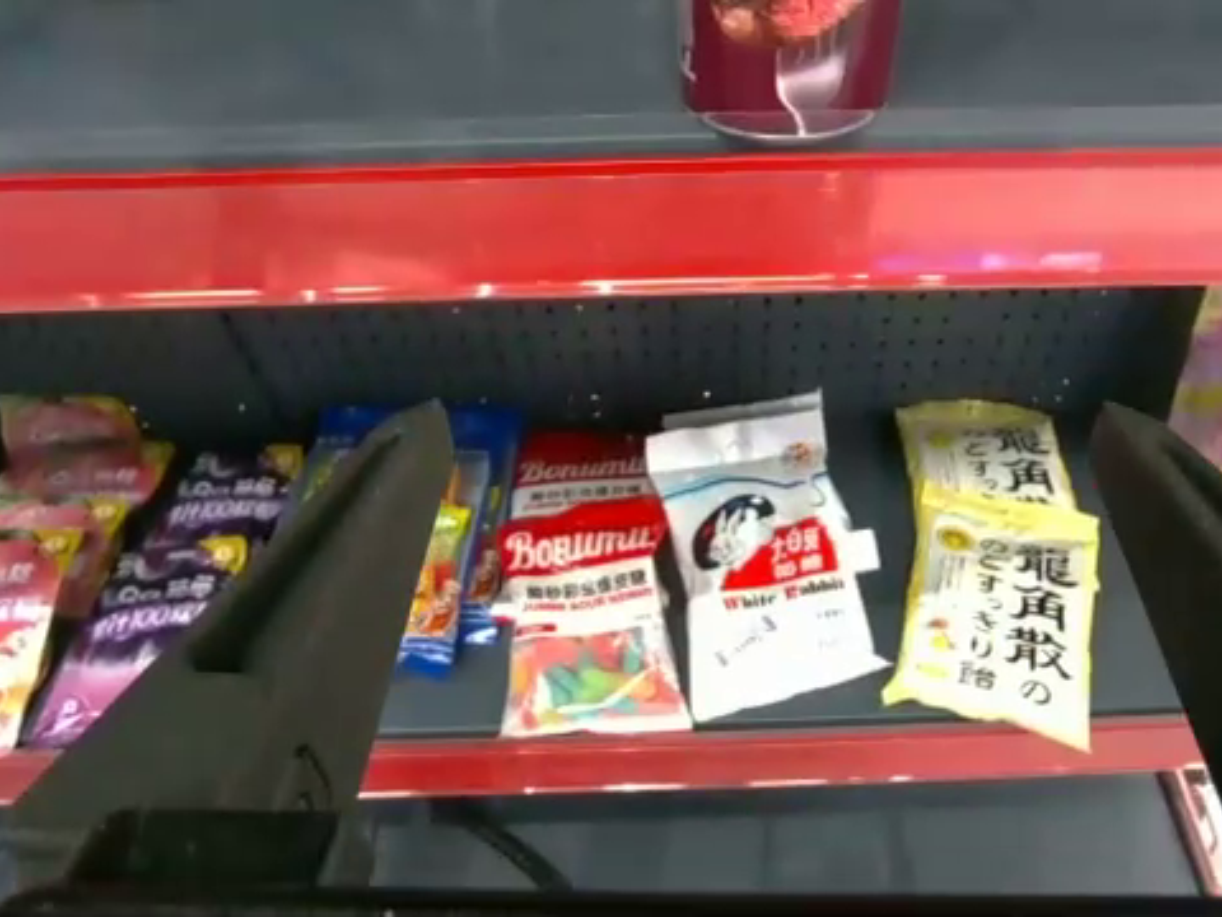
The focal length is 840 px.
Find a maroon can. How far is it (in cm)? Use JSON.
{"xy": [787, 64], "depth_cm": 22.5}
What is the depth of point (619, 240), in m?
0.249
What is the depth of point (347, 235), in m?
0.250
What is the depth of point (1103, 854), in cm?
85.9
